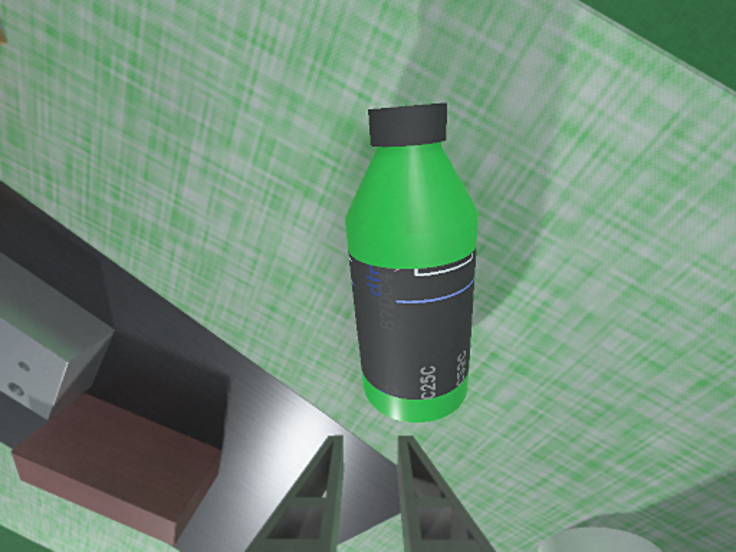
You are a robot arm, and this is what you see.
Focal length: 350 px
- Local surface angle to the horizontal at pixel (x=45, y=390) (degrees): 0
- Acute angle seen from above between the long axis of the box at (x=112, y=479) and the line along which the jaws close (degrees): 19
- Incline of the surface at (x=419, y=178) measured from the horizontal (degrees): 34
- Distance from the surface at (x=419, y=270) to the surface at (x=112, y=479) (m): 0.301
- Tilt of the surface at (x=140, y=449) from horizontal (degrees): 90
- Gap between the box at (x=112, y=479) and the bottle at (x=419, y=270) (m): 0.195
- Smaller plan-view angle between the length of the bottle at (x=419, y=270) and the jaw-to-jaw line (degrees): 86
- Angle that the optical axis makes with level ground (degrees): 61
